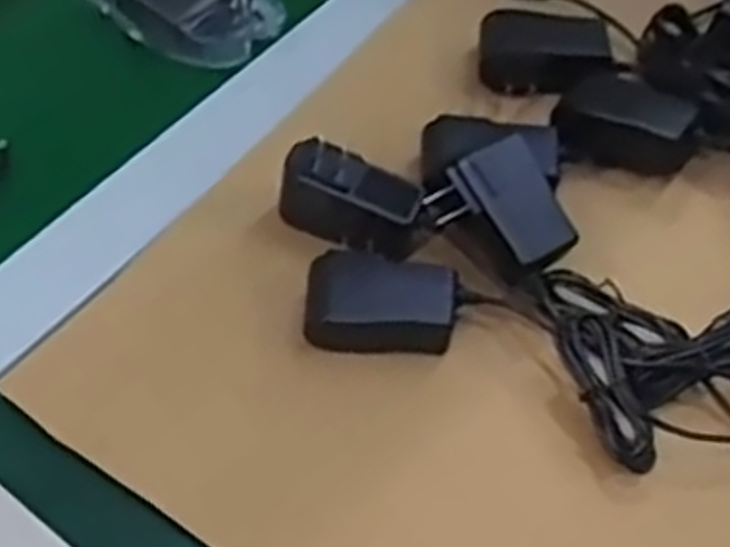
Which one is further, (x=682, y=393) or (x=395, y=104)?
(x=395, y=104)

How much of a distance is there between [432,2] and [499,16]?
56mm

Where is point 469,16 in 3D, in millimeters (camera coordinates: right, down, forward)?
(62, -155, 743)

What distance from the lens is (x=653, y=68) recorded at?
0.701 meters

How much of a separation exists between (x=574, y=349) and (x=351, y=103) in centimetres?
22.3

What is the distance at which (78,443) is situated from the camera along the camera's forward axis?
54.6 cm

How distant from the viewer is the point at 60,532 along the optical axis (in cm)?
51.1

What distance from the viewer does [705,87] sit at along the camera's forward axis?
0.666 metres

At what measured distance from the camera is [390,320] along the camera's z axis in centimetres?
56.4

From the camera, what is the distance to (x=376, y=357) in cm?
57.8

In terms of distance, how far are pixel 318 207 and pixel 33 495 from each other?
0.664 feet

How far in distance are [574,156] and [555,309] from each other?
11.3cm

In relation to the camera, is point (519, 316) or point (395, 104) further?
point (395, 104)

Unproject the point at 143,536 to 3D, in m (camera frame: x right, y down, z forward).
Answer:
(-0.099, 0.117, 0.514)

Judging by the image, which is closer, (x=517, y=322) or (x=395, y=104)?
(x=517, y=322)

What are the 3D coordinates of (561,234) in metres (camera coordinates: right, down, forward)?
(0.095, -0.018, 0.592)

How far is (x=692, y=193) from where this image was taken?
65.6cm

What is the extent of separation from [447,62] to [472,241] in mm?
161

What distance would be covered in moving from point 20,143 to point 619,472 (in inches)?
16.59

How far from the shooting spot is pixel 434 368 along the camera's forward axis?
0.582 m

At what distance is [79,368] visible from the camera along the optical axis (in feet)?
1.835
